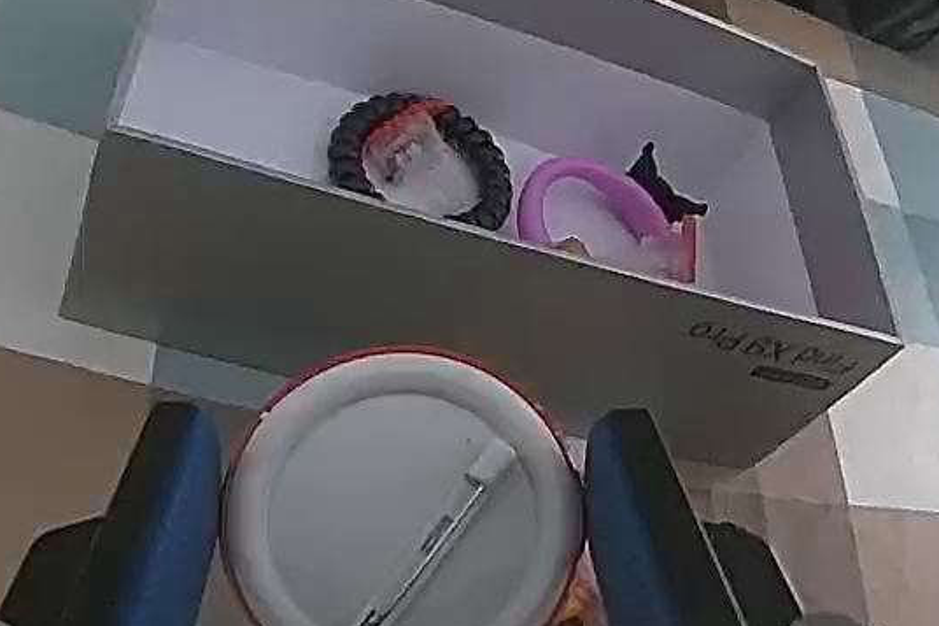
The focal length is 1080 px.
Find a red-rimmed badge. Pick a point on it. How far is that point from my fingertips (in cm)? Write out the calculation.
Where the fingertips would meet: at (392, 458), depth ~ 13.1 cm
Red-rimmed badge: at (403, 546), depth ~ 11.5 cm
Forward = object depth - fingertip depth = 11.5 - 13.1 = -1.6 cm
Right of the fingertips ~ 0.1 cm
Down from the fingertips ~ 0.6 cm
Total distance = sqrt(forward**2 + right**2 + down**2) = sqrt((-1.6)**2 + 0.1**2 + 0.6**2) = 1.7 cm
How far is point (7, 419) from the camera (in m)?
0.206
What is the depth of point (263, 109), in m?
0.285
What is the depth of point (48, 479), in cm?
20.2
